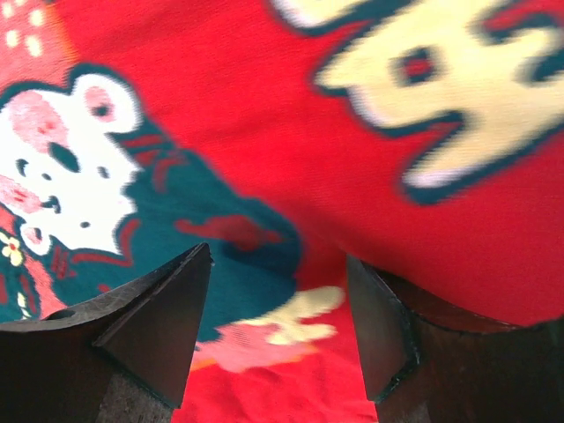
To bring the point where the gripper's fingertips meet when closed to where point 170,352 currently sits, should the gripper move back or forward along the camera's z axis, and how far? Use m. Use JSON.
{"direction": "back", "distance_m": 0.047}

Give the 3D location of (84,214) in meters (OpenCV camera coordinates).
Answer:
(-0.103, 0.002, 0.173)

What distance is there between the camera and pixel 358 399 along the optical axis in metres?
0.165

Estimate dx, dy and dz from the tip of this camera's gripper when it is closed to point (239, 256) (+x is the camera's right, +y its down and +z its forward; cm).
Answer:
(-1.6, 0.2, 0.1)

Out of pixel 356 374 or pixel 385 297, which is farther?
pixel 356 374

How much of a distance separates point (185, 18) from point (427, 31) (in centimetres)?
7.5

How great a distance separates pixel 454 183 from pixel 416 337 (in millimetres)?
52

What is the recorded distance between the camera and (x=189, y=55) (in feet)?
0.383

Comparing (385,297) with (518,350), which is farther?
(385,297)

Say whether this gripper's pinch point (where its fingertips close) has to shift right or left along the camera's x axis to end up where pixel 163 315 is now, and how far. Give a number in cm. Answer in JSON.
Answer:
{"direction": "left", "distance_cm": 3.0}

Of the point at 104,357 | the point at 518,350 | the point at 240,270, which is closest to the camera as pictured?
the point at 518,350

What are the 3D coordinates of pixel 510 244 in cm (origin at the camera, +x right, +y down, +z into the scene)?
(6.5, 1.0, 10.1)

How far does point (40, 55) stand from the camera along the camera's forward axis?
0.139 metres

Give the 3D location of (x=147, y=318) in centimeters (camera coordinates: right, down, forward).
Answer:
(-3.5, 2.7, 8.6)

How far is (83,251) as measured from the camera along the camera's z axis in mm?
187

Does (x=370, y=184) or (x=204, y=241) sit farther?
(x=204, y=241)

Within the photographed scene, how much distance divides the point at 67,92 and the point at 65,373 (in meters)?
0.126

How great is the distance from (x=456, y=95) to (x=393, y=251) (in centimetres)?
5.1

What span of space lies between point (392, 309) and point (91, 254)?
168 millimetres

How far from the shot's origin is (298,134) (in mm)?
111

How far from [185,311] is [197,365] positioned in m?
0.102

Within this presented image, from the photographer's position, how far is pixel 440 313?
0.077 metres

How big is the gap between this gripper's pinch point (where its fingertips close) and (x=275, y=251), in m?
0.008

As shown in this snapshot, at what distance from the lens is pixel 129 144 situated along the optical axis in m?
0.142

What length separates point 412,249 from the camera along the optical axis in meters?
0.112

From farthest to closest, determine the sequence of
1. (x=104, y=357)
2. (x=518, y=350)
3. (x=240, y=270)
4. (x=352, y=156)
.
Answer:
1. (x=240, y=270)
2. (x=352, y=156)
3. (x=104, y=357)
4. (x=518, y=350)

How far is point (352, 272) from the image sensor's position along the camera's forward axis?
128 millimetres
